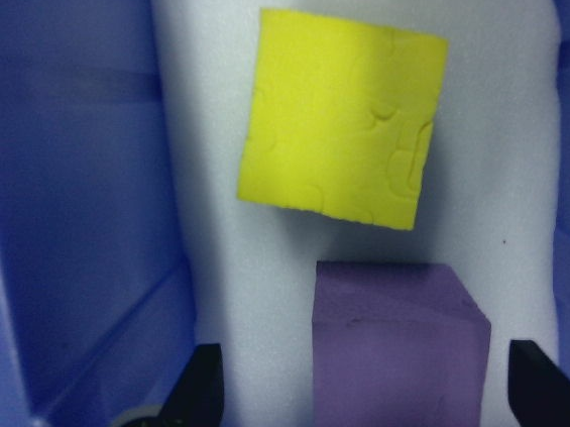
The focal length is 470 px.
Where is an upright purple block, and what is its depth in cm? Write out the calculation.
Location: (397, 346)
Edge pixels: (313, 344), (488, 344)
Size in pixels = 488 - 313 = 175 px
Real size ≈ 5.9 cm
Distance from the camera = focal length * real size / size in pixels = 470 * 5.9 / 175 = 15.8 cm
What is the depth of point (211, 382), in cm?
12.7
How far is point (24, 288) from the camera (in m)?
0.11
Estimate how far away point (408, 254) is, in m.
0.22
